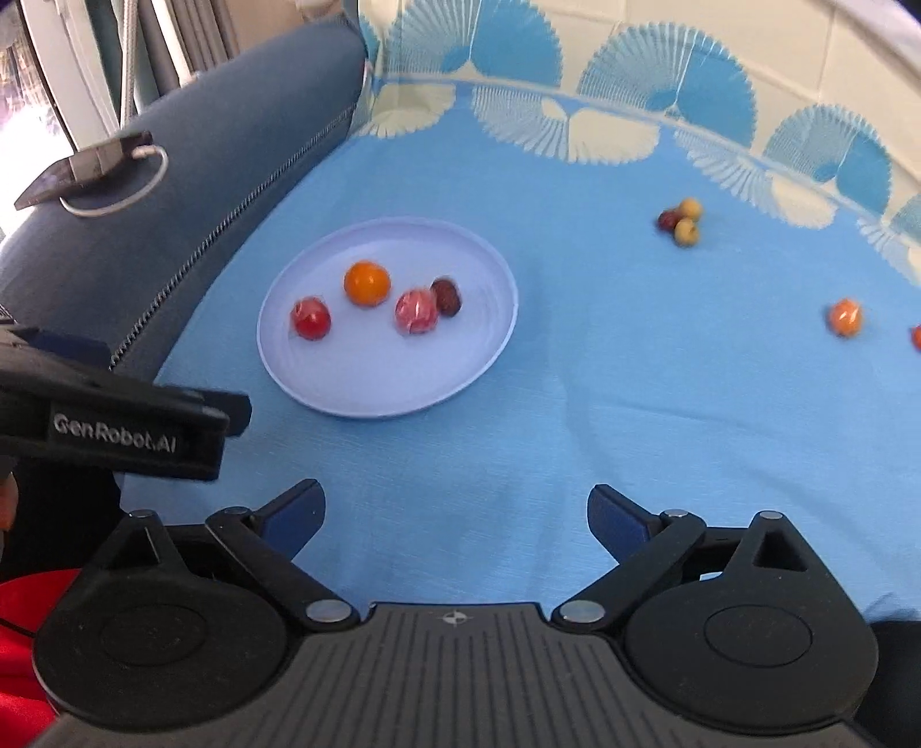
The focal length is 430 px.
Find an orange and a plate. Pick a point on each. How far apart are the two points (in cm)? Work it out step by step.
Orange: pixel (366, 284), depth ≈ 32.6 cm
Plate: pixel (366, 370), depth ≈ 30.9 cm
Gap in the image plane ≈ 6.8 cm
Depth gap = 32.6 - 30.9 = 1.7 cm
Distance = √(gap in the image plane² + depth gap²) = √(6.8² + 1.7²) = 7.0 cm
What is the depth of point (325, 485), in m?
0.266
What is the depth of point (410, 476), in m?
0.268
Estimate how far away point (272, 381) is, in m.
0.306
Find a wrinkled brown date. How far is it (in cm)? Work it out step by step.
Pixel: (446, 292)
Edges: (440, 278), (453, 315)
Span in pixels = √((453 - 440)² + (315 - 278)²) = 39 px
True span ≈ 3.1 cm
Depth = focal length · true span / span in pixels = 430 · 3.1 / 39 = 34.2 cm
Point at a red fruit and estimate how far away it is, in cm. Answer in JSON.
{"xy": [311, 320], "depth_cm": 31.3}
